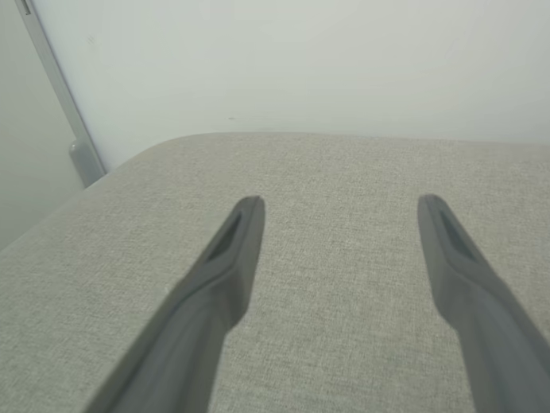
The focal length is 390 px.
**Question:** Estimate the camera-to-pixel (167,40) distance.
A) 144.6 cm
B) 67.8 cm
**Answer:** B)

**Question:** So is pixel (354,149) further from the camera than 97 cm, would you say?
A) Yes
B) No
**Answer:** B)

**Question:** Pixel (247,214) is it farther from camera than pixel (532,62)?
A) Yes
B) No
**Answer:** B)

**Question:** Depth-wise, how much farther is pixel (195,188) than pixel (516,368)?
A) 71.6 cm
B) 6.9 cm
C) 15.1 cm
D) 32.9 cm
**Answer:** D)

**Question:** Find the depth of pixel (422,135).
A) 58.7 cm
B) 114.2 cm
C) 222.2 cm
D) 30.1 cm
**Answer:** A)

